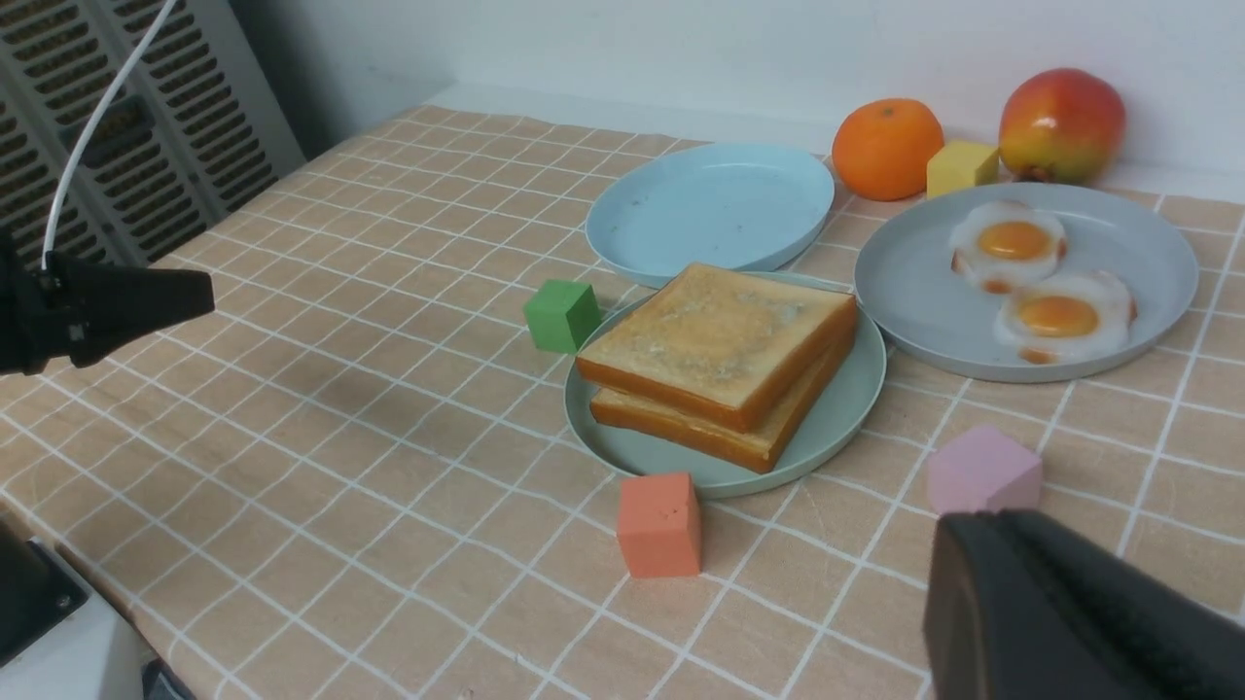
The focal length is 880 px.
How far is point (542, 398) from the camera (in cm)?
55.3
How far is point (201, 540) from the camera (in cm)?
52.0
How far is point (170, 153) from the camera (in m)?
1.02
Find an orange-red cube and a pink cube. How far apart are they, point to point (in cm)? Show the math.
Orange-red cube: at (659, 523), depth ≈ 41.0 cm
Pink cube: at (982, 472), depth ≈ 39.4 cm
Gap across the image ≈ 14.6 cm
Depth gap = 41.0 - 39.4 = 1.6 cm
Total distance = sqrt(gap across the image^2 + depth gap^2) = sqrt(14.6^2 + 1.6^2) = 14.7 cm
